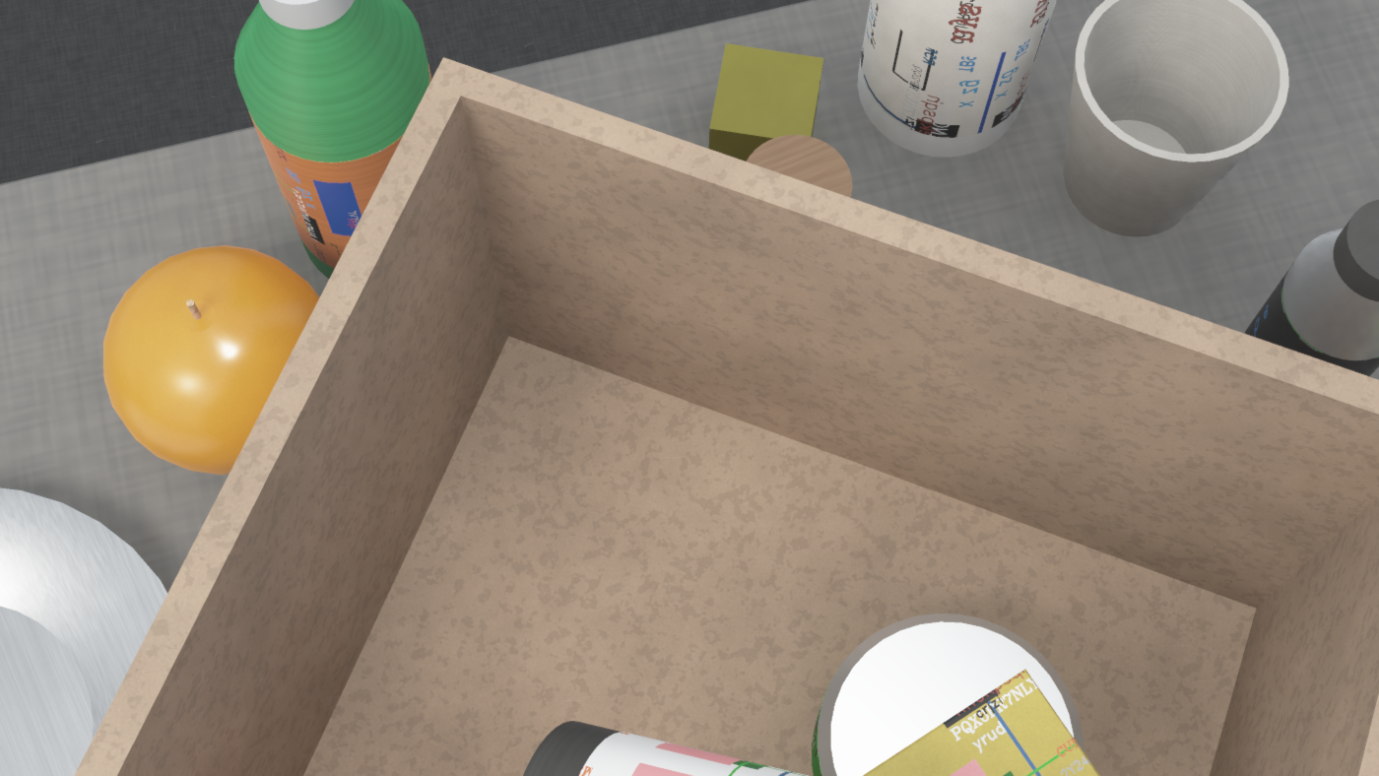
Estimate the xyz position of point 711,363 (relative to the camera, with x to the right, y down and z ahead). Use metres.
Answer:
(0.007, -0.008, 0.627)

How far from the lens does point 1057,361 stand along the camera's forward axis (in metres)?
0.53

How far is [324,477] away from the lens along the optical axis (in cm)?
52.3

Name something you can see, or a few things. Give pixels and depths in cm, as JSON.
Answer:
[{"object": "cup", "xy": [1166, 103], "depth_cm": 69.8}]

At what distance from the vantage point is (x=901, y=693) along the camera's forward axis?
591 mm

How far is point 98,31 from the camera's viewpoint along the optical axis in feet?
5.67

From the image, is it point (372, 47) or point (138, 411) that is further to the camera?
point (138, 411)

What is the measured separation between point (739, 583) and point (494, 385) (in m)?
0.11

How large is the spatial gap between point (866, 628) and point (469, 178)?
208mm

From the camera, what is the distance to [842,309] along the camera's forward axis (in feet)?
1.81

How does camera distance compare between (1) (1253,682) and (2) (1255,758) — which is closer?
(2) (1255,758)

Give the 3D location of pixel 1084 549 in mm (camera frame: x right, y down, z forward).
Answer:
(138, 56, 647)

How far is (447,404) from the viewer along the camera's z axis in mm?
626

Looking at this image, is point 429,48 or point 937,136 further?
point 429,48

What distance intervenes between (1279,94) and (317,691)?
37.9 cm

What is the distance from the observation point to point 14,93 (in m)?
1.70

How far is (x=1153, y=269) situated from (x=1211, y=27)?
0.09m

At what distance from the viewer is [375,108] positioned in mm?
578
